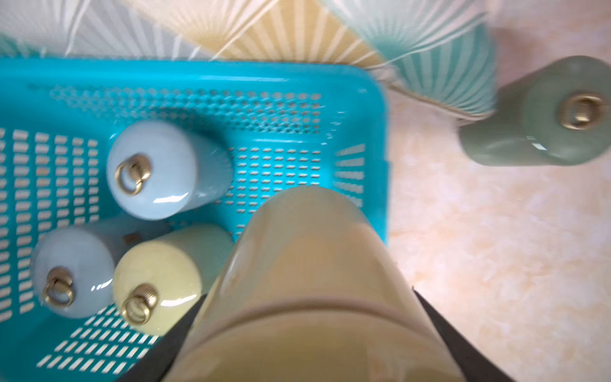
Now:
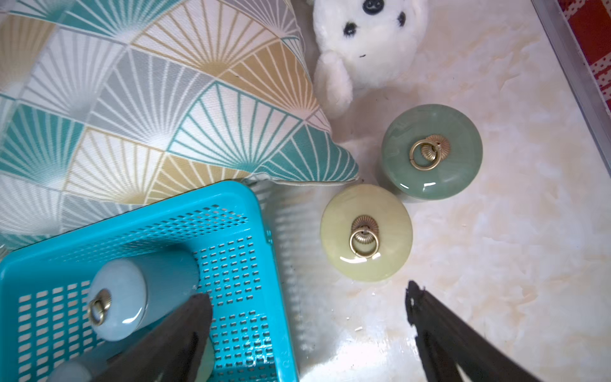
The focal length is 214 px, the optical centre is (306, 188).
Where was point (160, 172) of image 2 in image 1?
[268, 10]
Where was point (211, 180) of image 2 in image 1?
[326, 54]
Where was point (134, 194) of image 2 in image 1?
[212, 33]
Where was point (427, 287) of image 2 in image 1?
[465, 245]
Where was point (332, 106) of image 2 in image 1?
hidden
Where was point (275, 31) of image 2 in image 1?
out of view
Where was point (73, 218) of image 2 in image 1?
[98, 37]
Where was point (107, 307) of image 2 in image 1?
[145, 177]
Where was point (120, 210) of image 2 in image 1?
[176, 52]
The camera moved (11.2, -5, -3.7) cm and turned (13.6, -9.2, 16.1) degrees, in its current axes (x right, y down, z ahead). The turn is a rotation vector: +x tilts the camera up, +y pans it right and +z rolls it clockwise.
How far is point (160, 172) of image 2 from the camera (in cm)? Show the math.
Match in image 1: (268, 10)
Lens distortion: small, but non-square pixels can throw off triangulation
Depth ≈ 19.8 cm
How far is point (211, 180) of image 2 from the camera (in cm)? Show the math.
Match in image 1: (326, 54)
Lens distortion: small, but non-square pixels can throw off triangulation
Depth ≈ 20.5 cm
